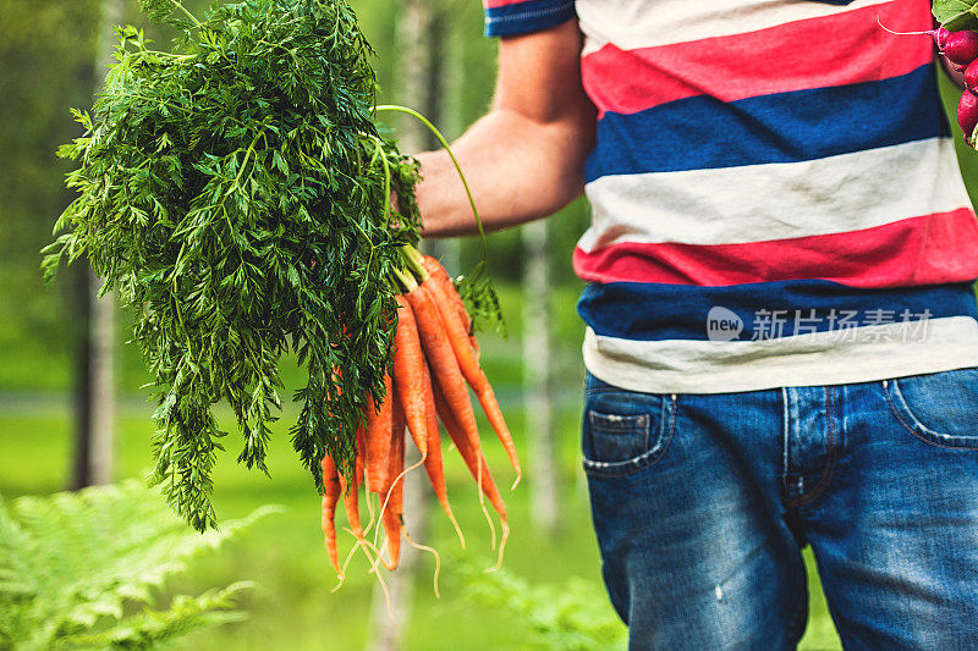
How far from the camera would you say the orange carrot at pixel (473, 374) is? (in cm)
114.6 cm
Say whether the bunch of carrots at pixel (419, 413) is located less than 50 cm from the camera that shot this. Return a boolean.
False
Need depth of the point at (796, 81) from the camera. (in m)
1.024 m
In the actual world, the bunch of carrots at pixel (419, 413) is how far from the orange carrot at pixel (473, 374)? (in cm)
7.8 cm
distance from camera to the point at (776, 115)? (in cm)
102.5 cm
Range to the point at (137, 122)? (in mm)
926 mm
